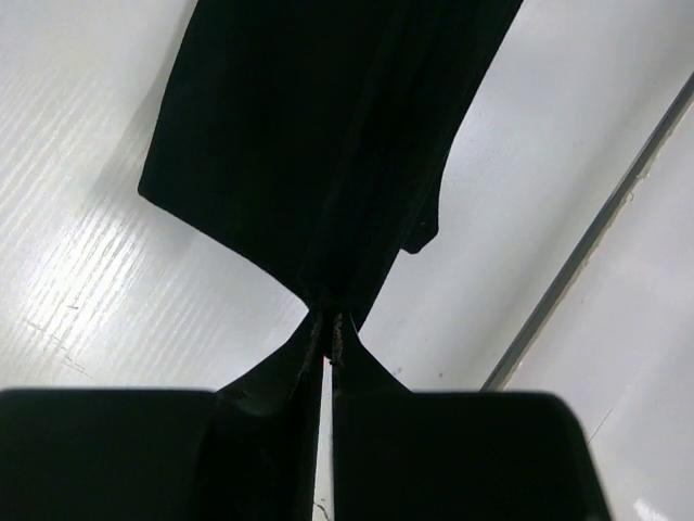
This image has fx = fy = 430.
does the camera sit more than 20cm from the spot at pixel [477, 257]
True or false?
True
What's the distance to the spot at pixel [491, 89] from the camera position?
28.5cm
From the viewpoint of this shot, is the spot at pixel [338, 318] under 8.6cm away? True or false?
False
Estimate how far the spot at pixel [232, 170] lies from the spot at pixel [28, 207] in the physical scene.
10.1cm
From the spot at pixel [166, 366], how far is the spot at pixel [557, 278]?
30.3cm
